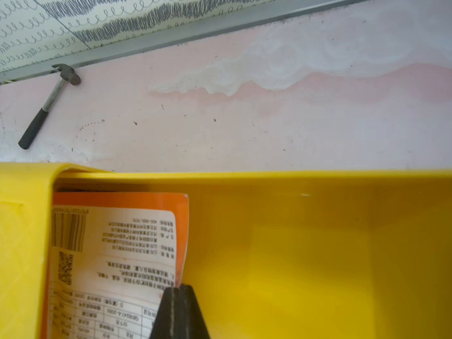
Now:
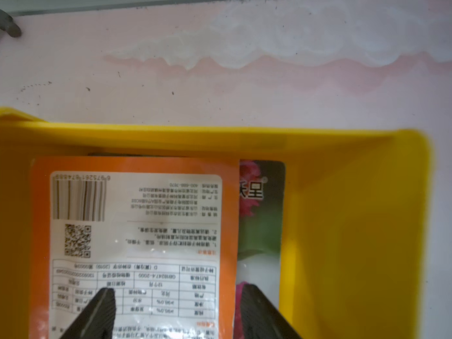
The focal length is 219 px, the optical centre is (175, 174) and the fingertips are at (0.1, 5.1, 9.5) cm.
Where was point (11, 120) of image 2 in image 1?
[69, 172]
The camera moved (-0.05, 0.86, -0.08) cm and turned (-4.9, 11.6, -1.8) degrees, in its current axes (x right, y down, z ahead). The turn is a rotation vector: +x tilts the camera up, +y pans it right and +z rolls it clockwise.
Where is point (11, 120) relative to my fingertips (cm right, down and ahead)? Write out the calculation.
In image 1: (69, 172)
Lens distortion: small, but non-square pixels can throw off triangulation
Estimated depth ~ 7.5 cm
Right of the camera ~ -5.7 cm
Down from the camera ~ -1.7 cm
Offset = (right, down, depth) - fingertips = (-5.7, -1.7, 7.5) - (0.1, 5.1, 9.5) = (-5.8, -6.8, -2.0) cm
Between the fingers? no
